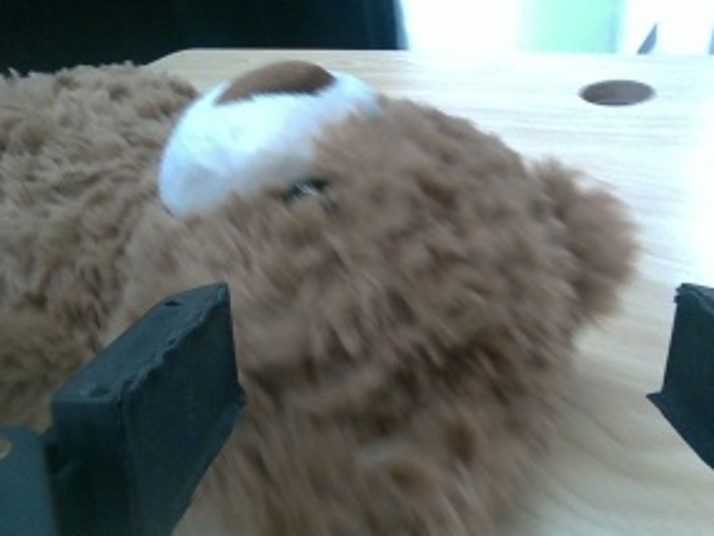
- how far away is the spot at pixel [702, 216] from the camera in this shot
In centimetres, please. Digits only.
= 25.1
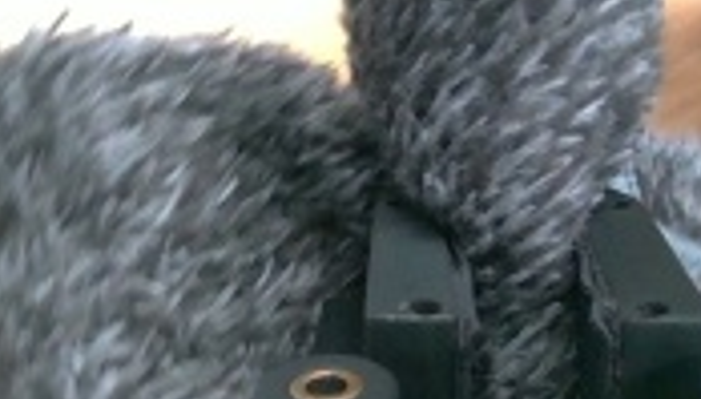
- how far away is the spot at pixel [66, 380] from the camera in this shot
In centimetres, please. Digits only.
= 10.1
